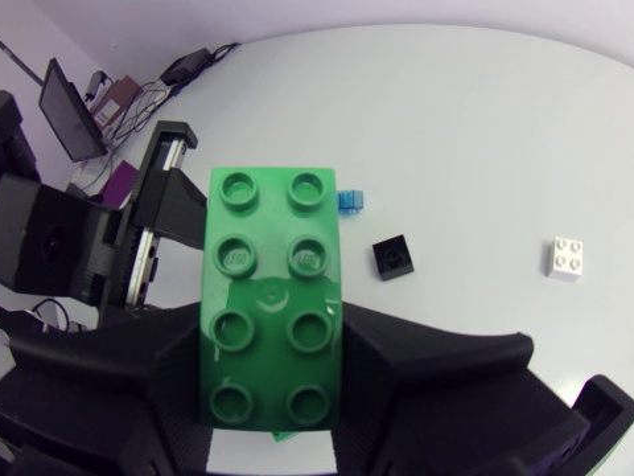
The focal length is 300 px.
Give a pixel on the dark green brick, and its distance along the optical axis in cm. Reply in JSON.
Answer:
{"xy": [268, 311], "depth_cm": 7.8}

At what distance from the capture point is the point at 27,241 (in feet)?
0.226

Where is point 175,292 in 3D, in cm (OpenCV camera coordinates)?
(-20.1, 8.1, 39.3)

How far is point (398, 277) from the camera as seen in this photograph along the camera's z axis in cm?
27.6

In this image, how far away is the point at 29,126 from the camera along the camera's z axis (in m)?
1.469

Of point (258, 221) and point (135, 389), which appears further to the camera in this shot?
point (258, 221)

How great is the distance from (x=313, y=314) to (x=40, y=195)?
103 mm

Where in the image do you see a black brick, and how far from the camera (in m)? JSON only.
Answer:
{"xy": [394, 255], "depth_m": 0.267}

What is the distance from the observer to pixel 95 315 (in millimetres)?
460

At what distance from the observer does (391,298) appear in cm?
26.9

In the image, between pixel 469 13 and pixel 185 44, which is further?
pixel 185 44

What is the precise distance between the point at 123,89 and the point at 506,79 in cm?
234.4

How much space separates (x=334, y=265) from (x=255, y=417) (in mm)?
49

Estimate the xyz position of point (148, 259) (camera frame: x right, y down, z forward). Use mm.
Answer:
(-87, 12, 138)

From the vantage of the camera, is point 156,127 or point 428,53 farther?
point 428,53

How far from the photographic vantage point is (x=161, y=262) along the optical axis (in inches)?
17.28

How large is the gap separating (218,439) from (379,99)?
1.585 ft

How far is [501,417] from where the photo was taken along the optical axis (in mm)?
34

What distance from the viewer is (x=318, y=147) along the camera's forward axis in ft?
1.338
